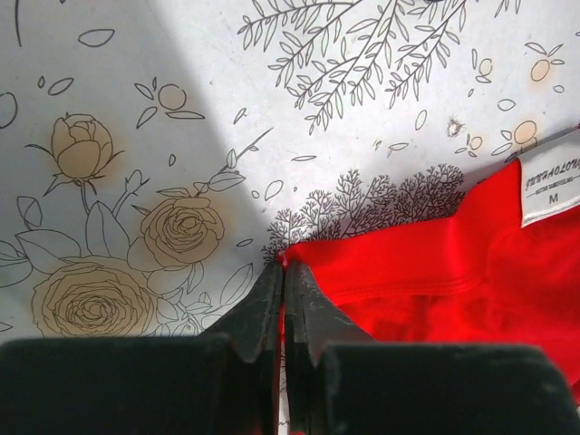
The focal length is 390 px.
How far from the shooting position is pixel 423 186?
0.509 feet

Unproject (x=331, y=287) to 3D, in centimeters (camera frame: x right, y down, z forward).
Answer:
(1.6, 2.8, 15.5)

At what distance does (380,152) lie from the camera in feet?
0.468

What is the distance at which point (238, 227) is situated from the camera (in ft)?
0.453

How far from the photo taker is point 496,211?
0.166m

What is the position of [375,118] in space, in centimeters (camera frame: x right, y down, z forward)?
(3.0, -3.5, 13.6)

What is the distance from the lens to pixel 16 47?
98 millimetres

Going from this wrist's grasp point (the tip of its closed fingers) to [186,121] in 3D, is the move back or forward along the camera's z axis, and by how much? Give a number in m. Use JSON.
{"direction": "back", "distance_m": 0.032}

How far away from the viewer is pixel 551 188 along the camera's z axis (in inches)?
6.60

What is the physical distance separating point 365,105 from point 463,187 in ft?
0.199

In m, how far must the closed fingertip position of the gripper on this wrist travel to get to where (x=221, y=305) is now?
0.029

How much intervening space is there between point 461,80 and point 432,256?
69mm

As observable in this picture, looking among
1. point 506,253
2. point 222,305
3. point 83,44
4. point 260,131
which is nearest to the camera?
point 83,44

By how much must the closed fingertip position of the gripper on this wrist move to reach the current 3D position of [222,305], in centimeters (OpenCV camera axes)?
(-2.6, 1.4, 0.1)

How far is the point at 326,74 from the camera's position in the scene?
12.4 centimetres

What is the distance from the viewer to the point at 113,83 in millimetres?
108

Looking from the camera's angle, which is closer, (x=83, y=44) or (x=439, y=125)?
(x=83, y=44)

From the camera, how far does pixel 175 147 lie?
0.393 feet

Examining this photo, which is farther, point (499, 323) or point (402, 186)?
point (499, 323)

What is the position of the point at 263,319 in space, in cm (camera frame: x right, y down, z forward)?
(-0.6, 2.3, 8.6)

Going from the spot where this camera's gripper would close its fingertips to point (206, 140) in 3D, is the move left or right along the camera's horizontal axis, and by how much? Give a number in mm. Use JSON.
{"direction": "left", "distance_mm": 26}

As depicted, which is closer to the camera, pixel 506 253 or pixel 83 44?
pixel 83 44

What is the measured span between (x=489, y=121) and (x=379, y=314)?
0.092 m

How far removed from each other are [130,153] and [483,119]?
0.422ft

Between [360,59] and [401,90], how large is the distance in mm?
20

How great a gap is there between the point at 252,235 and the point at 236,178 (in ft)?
0.075

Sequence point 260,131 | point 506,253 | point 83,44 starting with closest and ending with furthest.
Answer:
point 83,44
point 260,131
point 506,253
